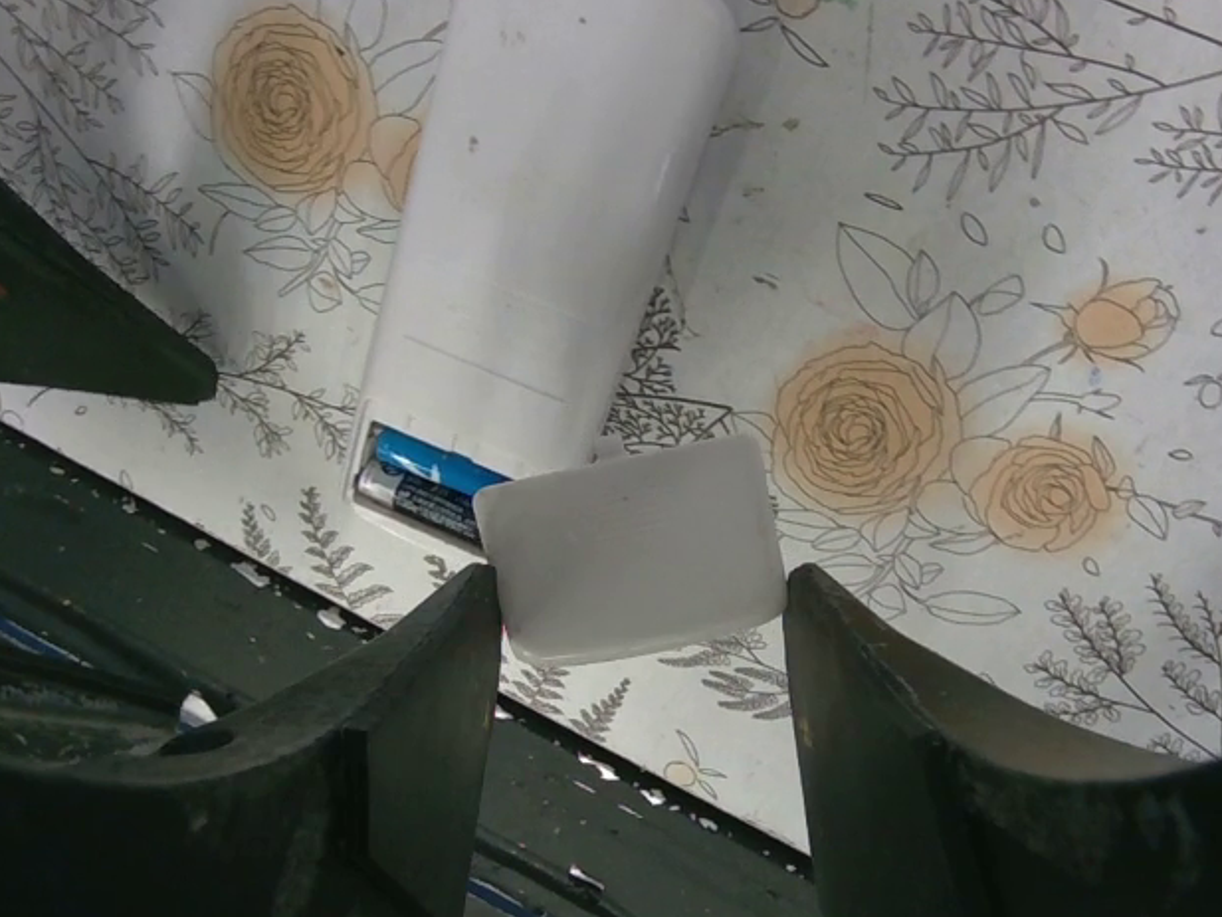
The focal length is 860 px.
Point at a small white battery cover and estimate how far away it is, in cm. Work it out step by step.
Position in the image: (632, 539)
Edges: (612, 456), (652, 652)
Size in pixels = √((652 - 612)² + (652 - 456)²) = 200 px
Real size ≈ 3.4 cm
Distance from the camera = focal length × real size / size in pixels = 860 × 3.4 / 200 = 14.6 cm
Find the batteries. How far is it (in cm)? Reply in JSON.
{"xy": [414, 480], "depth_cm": 20.0}
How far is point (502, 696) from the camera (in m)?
0.231
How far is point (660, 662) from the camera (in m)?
0.217
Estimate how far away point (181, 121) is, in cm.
19.6
